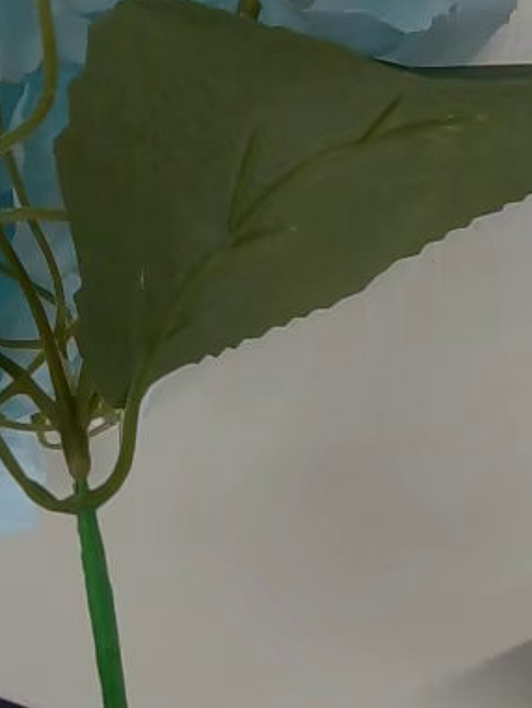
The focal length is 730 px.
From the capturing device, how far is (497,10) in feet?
0.502

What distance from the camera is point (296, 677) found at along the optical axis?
0.334m

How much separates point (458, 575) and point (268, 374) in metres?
0.131

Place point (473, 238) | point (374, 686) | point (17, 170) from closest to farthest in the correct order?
point (17, 170), point (473, 238), point (374, 686)

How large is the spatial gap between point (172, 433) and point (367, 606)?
0.126 m

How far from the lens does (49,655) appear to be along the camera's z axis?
1.040 feet

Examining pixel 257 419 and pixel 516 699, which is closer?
pixel 257 419

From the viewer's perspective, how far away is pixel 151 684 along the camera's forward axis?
1.104 ft

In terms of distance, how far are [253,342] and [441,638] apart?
0.187 m

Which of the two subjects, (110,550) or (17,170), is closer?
(17,170)

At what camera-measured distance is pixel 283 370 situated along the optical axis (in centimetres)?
21.6

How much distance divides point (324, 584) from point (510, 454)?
0.095 meters

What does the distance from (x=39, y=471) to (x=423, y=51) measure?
0.560ft

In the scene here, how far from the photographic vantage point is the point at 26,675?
0.329 metres

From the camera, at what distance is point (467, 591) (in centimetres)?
29.2

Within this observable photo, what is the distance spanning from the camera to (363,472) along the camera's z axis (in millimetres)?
244

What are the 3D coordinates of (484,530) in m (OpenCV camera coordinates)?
(0.082, 0.066, 0.265)

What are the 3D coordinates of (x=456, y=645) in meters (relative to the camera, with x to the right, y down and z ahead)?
(0.087, 0.134, 0.319)

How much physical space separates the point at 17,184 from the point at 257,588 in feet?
0.629

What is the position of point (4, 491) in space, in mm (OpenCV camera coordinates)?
(-85, 45, 238)

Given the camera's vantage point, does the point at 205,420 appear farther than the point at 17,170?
Yes

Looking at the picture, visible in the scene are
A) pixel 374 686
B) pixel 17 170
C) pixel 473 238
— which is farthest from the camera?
pixel 374 686

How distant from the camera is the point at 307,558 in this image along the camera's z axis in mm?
275
